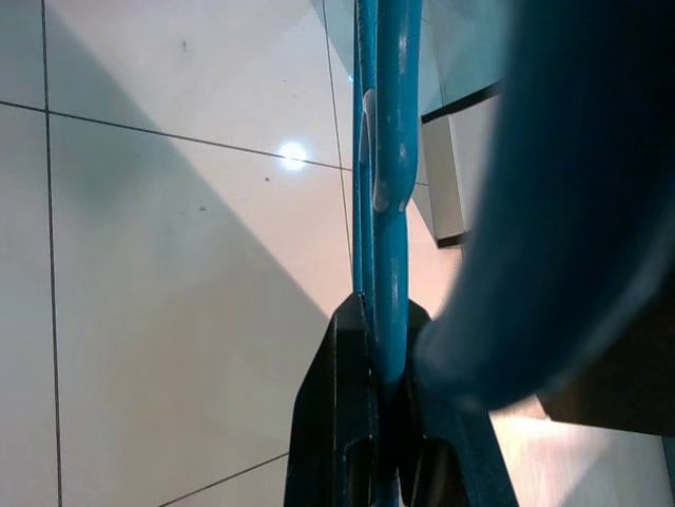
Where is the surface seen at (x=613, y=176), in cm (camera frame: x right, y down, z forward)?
(3.6, -0.9, 6.0)

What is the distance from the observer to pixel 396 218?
0.07m

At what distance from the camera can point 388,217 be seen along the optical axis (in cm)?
7.1

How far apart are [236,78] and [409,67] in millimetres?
855

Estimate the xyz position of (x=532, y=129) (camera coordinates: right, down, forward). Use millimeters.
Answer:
(27, -16, 64)

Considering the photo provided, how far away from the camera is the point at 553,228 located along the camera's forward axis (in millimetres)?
66

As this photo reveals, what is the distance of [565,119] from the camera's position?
6.1 cm

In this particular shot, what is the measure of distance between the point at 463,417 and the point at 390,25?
0.196 ft

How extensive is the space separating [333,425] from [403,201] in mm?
36

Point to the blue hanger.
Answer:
(382, 160)

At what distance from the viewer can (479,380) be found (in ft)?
0.24

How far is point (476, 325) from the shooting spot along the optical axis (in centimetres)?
7.3

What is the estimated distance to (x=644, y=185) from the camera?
2.31 inches

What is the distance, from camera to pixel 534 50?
59mm
